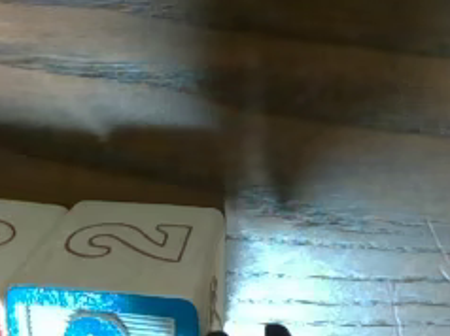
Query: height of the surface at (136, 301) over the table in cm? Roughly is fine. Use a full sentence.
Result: Relative to the table, the height of the surface at (136, 301) is 3cm.
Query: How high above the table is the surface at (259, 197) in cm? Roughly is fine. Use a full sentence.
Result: The surface at (259, 197) is 0cm above the table.
